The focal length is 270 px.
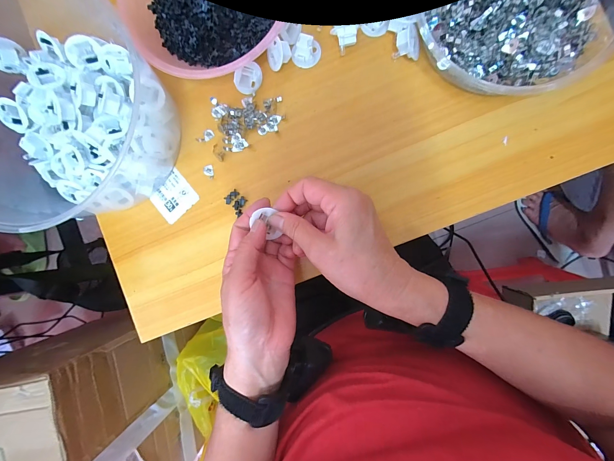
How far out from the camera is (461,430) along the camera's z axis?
190 mm

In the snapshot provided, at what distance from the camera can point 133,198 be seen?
31.9cm

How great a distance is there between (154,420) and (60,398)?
20.8cm

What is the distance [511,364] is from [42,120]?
49.7 cm

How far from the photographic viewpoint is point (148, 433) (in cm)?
50.4

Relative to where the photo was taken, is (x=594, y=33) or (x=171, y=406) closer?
(x=594, y=33)

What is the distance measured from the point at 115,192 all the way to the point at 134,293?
0.123 meters

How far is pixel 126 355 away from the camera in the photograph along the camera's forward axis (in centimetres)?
49.8

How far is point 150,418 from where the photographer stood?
1.679 feet

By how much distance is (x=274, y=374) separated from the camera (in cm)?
22.5

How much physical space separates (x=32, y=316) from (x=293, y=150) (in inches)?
44.94

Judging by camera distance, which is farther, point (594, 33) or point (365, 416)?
point (594, 33)

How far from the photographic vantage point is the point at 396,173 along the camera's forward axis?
292 mm

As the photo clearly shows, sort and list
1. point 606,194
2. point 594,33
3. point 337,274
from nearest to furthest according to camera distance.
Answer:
point 337,274, point 594,33, point 606,194

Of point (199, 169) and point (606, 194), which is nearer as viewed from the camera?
point (199, 169)

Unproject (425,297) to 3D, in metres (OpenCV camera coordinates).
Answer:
(0.086, 0.049, 0.194)

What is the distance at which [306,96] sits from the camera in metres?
0.303

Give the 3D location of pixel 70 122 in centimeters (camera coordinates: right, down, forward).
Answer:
(-25.0, -11.5, 28.3)

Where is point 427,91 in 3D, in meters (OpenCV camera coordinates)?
(0.130, -0.150, 0.288)

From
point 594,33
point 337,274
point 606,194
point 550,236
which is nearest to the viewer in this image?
point 337,274

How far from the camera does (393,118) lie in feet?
0.957

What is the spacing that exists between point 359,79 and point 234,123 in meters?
0.149

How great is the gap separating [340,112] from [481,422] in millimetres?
302
